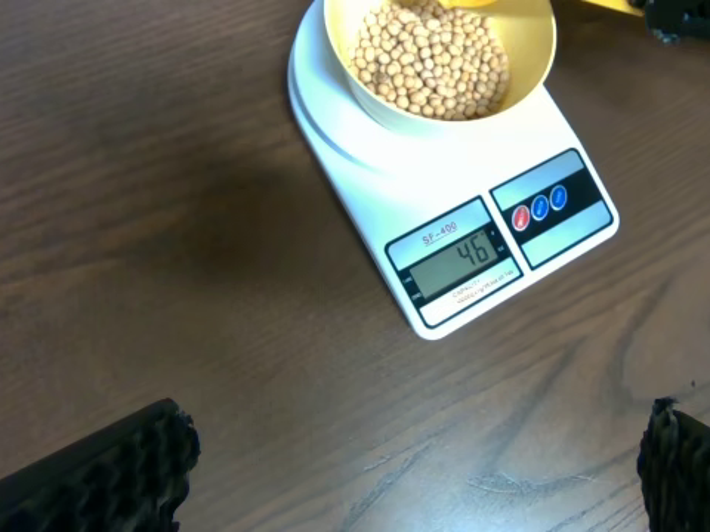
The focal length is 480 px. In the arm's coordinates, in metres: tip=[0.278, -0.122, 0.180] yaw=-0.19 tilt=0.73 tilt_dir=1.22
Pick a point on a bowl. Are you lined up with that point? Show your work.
Bowl: pixel (533, 42)
Going straight down, the gripper lands at: (374, 408)
Gap right in the picture ≈ 0.076 m
Gap up in the picture ≈ 0.197 m
Picture right, in the arm's axes = (cos(yaw), sin(yaw)) = (cos(-0.19), sin(-0.19)) = (0.982, -0.189)
Picture up, in the arm's axes = (-sin(yaw), cos(yaw)) = (0.189, 0.982)
Move = gap right * picture right + gap up * picture up = 0.076 * (0.982, -0.189) + 0.197 * (0.189, 0.982) = (0.112, 0.179) m
Goal = tip + move = (0.278, -0.122) + (0.112, 0.179) = (0.390, 0.057) m
Distance to move = sqrt(0.112^2 + 0.179^2) = 0.211 m
Lined up (within 0.02 m)? 0.211 >= 0.02, so no
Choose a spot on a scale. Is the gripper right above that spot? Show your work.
Scale: pixel (481, 209)
Going straight down, the gripper lands at: (374, 408)
Gap right in the picture ≈ 0.058 m
Gap up in the picture ≈ 0.116 m
Picture right, in the arm's axes = (cos(yaw), sin(yaw)) = (cos(-0.19), sin(-0.19)) = (0.982, -0.189)
Picture up, in the arm's axes = (-sin(yaw), cos(yaw)) = (0.189, 0.982)
Move = gap right * picture right + gap up * picture up = 0.058 * (0.982, -0.189) + 0.116 * (0.189, 0.982) = (0.079, 0.103) m
Goal = tip + move = (0.278, -0.122) + (0.079, 0.103) = (0.357, -0.019) m
Distance to move = sqrt(0.079^2 + 0.103^2) = 0.130 m
Lined up (within 0.02 m)? 0.130 >= 0.02, so no
